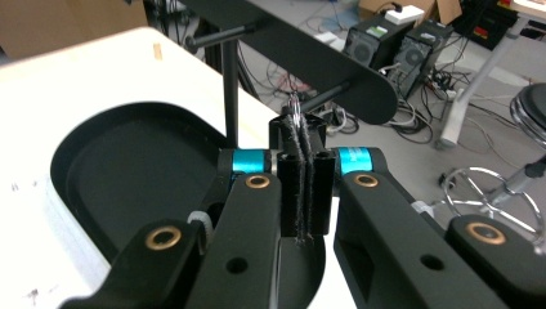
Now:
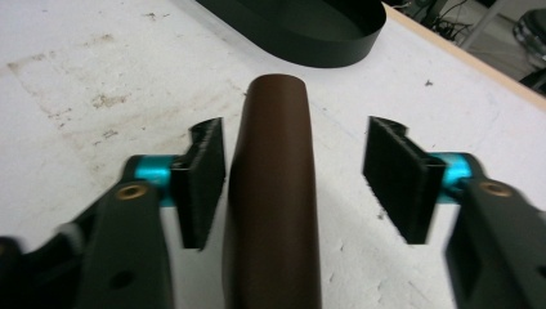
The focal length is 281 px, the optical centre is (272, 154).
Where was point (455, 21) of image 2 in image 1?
[452, 70]
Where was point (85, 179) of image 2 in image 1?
out of view
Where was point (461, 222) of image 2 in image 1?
on the gripper
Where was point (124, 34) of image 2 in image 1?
out of view
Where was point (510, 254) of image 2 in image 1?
on the gripper
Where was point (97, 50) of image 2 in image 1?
out of view
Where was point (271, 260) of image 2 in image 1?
out of view
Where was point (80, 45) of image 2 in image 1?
out of view
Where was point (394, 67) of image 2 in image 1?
out of view
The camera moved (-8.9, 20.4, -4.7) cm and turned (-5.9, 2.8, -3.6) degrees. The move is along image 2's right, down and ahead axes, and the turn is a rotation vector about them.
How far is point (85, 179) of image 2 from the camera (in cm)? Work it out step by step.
Same point in image 1: out of view, so can't triangulate
Estimated depth ≈ 16.3 cm
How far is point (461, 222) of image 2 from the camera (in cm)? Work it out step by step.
Same point in image 1: it moves with the camera, so can't triangulate
Estimated depth ≈ 7.1 cm
